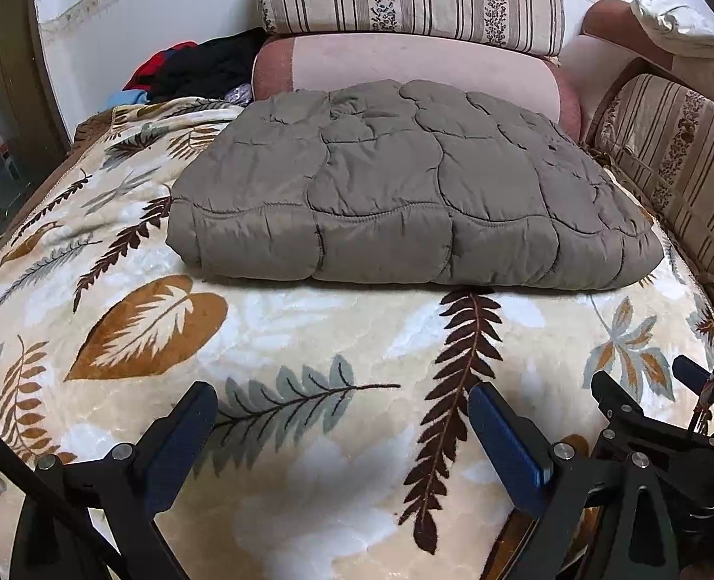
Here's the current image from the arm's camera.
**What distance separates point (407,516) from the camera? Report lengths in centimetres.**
Estimated at 15 cm.

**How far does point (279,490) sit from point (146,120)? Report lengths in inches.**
Around 32 in.

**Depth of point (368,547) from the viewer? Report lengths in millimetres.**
Estimated at 140 mm.

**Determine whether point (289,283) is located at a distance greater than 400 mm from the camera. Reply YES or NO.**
NO

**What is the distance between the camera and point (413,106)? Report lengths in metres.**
Its depth is about 0.29 m.

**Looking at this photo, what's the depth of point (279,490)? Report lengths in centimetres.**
16 cm.

